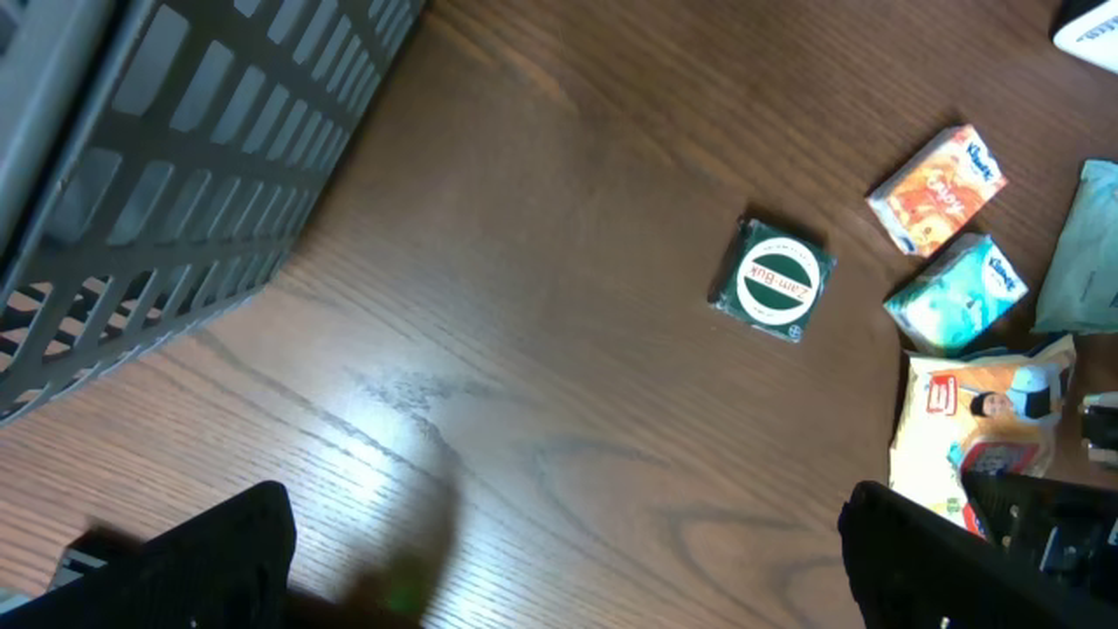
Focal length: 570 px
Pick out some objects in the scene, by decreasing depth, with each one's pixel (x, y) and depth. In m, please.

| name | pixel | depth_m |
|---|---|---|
| yellow snack packet | [1000, 413] | 0.392 |
| teal tissue packet | [965, 290] | 0.367 |
| dark green square box | [774, 280] | 0.363 |
| orange tissue packet | [931, 198] | 0.361 |
| gray plastic basket | [203, 137] | 0.174 |

